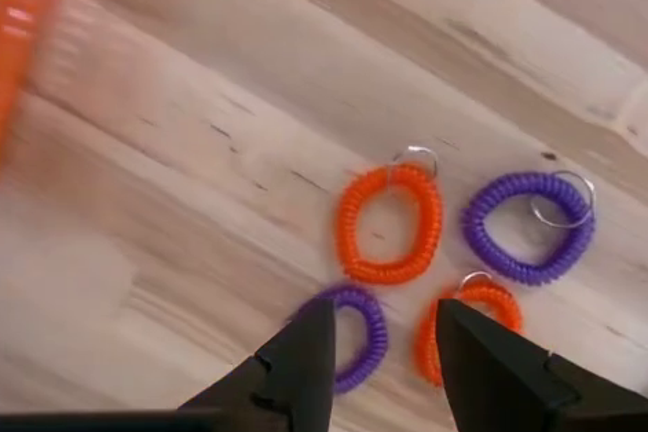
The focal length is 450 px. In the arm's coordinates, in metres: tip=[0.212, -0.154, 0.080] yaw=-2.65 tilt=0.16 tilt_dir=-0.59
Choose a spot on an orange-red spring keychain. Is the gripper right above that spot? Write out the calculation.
Orange-red spring keychain: at (405, 175)
Spot straight below the gripper: (388, 235)
Gap right in the picture ≈ 0.007 m
Gap up in the picture ≈ 0.027 m
Picture right, in the arm's axes = (cos(yaw), sin(yaw)) = (cos(-2.65), sin(-2.65)) = (-0.882, -0.472)
Picture up, in the arm's axes = (-sin(yaw), cos(yaw)) = (0.472, -0.882)
Move = gap right · picture right + gap up · picture up = 0.007 · (-0.882, -0.472) + 0.027 · (0.472, -0.882) = (0.007, -0.027) m
Goal = tip + move = (0.212, -0.154) + (0.007, -0.027) = (0.219, -0.181) m
Length of the move = √(0.007² + (-0.027)²) = 0.028 m
Lined up (within 0.02 m)? 0.028 ≥ 0.02, so no
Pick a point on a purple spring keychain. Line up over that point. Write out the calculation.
Purple spring keychain: at (545, 185)
Spot straight below the gripper: (388, 235)
Gap right in the picture ≈ 0.066 m
Gap up in the picture ≈ 0.024 m
Picture right, in the arm's axes = (cos(yaw), sin(yaw)) = (cos(-2.65), sin(-2.65)) = (-0.882, -0.472)
Picture up, in the arm's axes = (-sin(yaw), cos(yaw)) = (0.472, -0.882)
Move = gap right · picture right + gap up · picture up = 0.066 · (-0.882, -0.472) + 0.024 · (0.472, -0.882) = (-0.047, -0.052) m
Goal = tip + move = (0.212, -0.154) + (-0.047, -0.052) = (0.165, -0.206) m
Length of the move = √((-0.047)² + (-0.052)²) = 0.070 m
Lined up before the move (within 0.02 m)? 0.070 ≥ 0.02, so no
